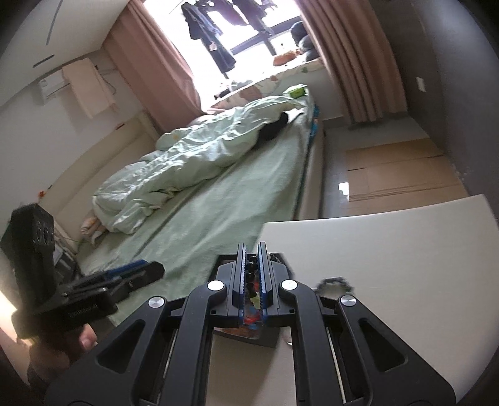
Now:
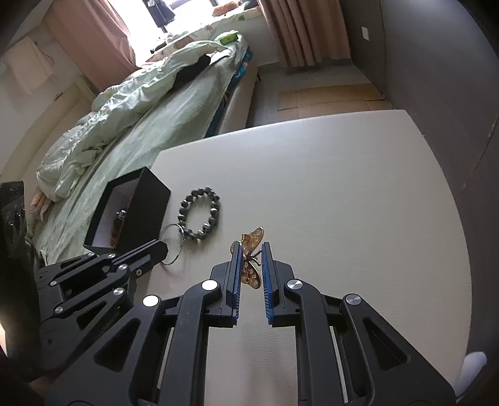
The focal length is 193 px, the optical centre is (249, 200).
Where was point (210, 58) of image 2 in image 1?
[287, 115]
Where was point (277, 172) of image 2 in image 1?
[400, 264]
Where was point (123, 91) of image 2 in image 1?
[193, 136]
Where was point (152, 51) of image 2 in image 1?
[216, 97]
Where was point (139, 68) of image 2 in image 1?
[205, 113]
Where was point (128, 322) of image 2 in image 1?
on the gripper
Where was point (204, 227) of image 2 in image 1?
hidden
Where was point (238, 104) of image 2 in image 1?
[315, 165]
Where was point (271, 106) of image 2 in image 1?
[341, 166]
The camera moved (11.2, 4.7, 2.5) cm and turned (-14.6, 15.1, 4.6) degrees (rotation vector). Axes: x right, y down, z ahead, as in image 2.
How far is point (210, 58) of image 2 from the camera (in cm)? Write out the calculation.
Match in image 1: (287, 115)
Lens distortion: too large to triangulate
Depth ≈ 66.5 cm
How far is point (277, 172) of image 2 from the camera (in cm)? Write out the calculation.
Match in image 1: (400, 264)
Lens distortion: too large to triangulate
Depth ≈ 21.6 cm
